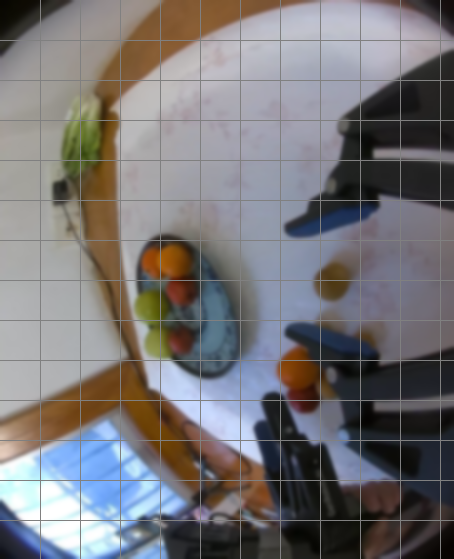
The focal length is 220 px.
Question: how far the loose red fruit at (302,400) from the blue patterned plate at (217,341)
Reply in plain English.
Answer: The estimated distance from the blue patterned plate at (217,341) to the loose red fruit at (302,400) is 11.2 centimeters.

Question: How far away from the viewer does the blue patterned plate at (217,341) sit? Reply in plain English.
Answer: The blue patterned plate at (217,341) is at a depth of 22.9 centimeters.

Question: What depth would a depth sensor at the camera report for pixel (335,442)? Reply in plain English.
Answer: The distance from the camera to pixel (335,442) is 16.9 centimeters.

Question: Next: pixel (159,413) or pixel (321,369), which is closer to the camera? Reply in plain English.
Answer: Checking pixel (159,413) against pixel (321,369), the one with less depth is pixel (321,369).

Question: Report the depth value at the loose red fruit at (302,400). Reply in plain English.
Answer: The distance from the camera to the loose red fruit at (302,400) is 15.3 centimeters.

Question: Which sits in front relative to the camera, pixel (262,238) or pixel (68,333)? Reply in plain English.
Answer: Comparing how far pixel (262,238) and pixel (68,333) are from the camera, the nearer is pixel (262,238).

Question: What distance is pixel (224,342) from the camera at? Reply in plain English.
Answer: Relative to the camera, pixel (224,342) sits at a depth of 22.0 centimeters.

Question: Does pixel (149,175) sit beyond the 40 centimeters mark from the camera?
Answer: no

